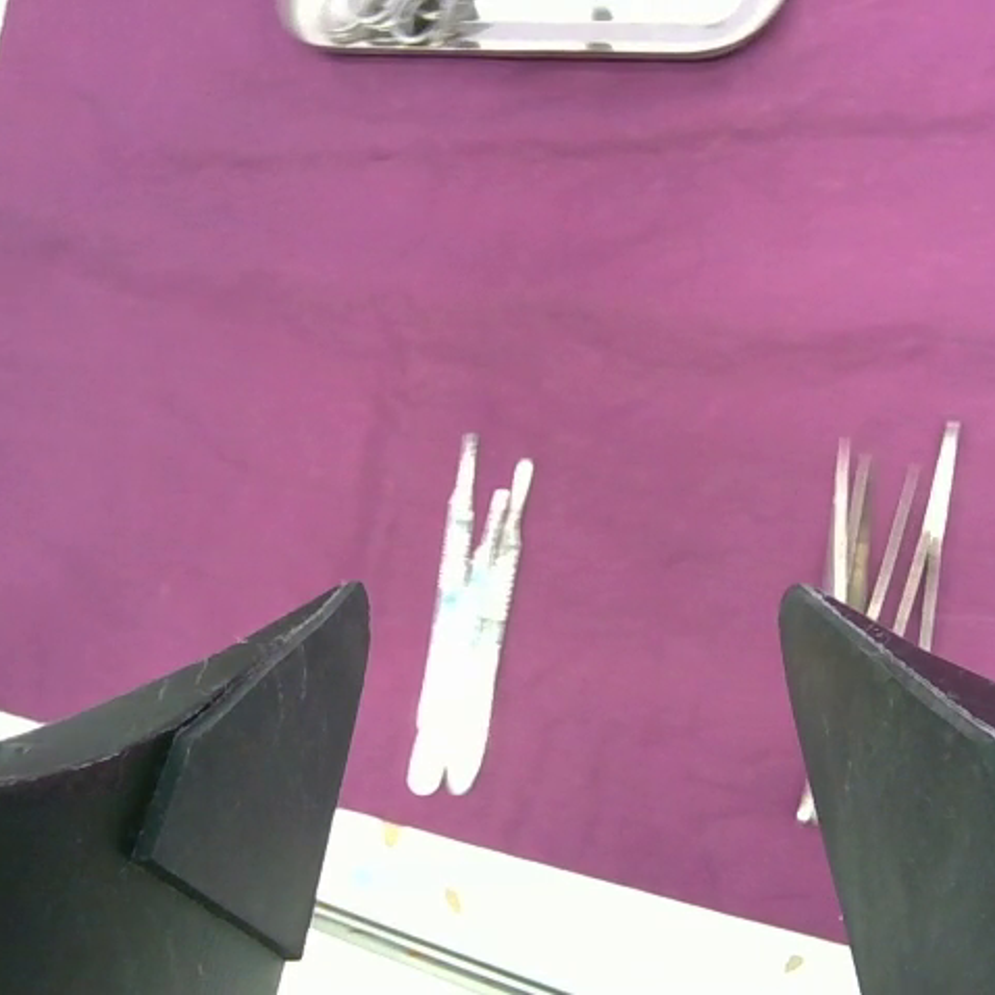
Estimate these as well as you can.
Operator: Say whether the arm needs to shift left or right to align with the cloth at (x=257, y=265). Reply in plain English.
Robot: With the gripper as reference, the cloth at (x=257, y=265) sits to the left.
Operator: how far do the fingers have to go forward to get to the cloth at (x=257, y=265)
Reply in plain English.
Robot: The along-axis distance from the fingertips to the cloth at (x=257, y=265) works out to 255 mm.
